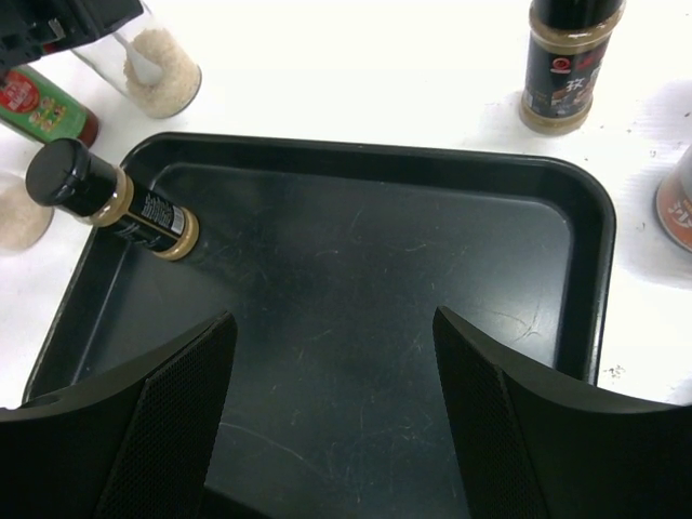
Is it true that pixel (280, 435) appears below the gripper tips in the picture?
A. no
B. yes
B
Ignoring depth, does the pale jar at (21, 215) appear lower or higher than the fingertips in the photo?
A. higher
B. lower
A
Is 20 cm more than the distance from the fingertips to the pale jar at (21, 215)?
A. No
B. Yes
A
